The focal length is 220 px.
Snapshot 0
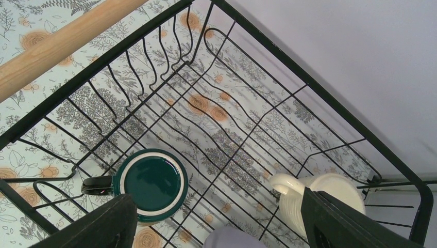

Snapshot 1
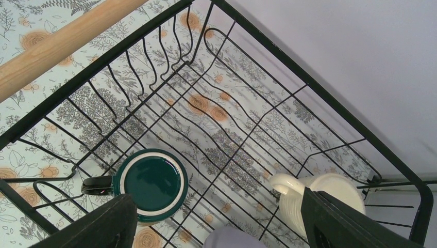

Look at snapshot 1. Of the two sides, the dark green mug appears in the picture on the left.
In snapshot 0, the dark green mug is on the left.
